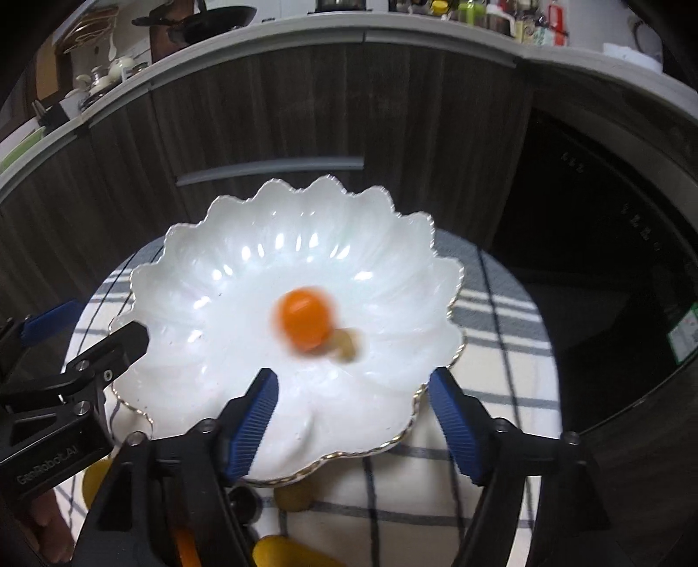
[INFO] distance from camera to the blurred small fruit located at (347,344): 0.220 m.
[INFO] measured distance pixel (126,274) to the bowl located at (183,244): 0.169 m.
[INFO] lens-to-pixel (193,229) distance: 0.245 m.
